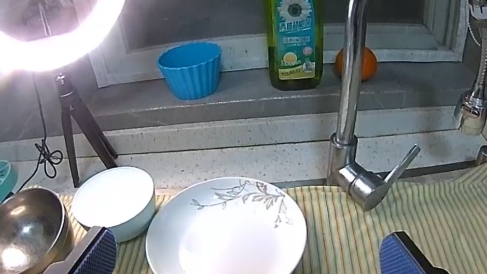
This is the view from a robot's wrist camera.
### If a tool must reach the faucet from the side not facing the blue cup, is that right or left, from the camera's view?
Right

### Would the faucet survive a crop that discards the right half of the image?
No

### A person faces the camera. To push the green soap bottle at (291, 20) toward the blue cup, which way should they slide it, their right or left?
Right

